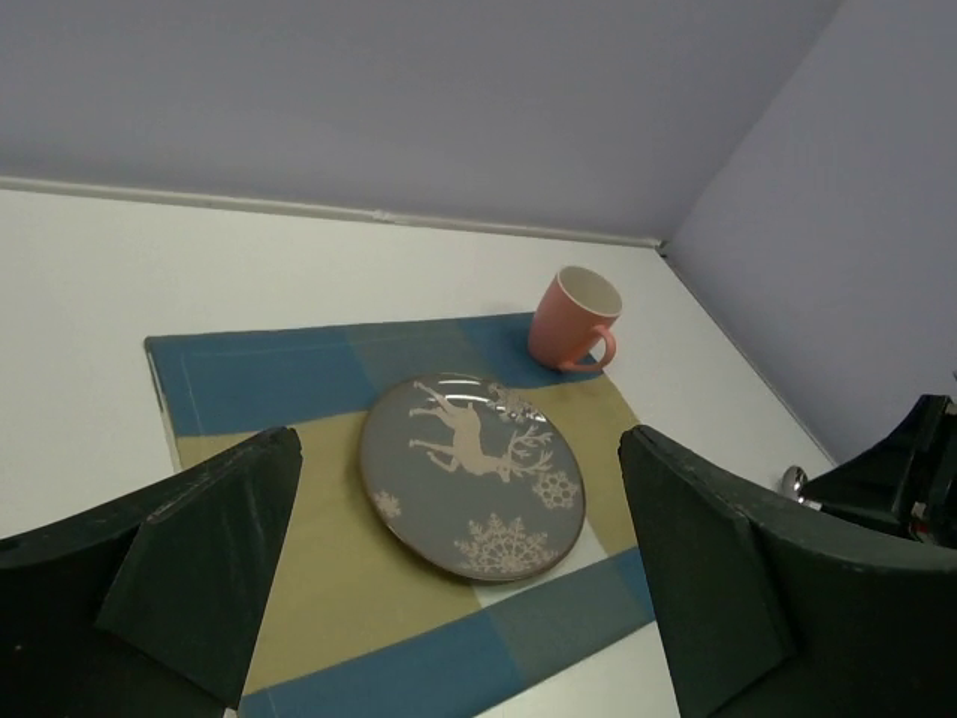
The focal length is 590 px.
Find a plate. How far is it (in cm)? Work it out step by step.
Location: (470, 474)
Opposite edges: (378, 402), (566, 553)
Size in pixels = √((566 − 378)² + (553 − 402)²) = 241 px
True size ≈ 20.8 cm
Depth = focal length × true size ÷ size in pixels = 590 × 20.8 ÷ 241 = 50.9 cm
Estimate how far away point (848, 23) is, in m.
0.789
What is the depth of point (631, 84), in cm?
77.1
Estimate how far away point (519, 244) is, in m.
0.844
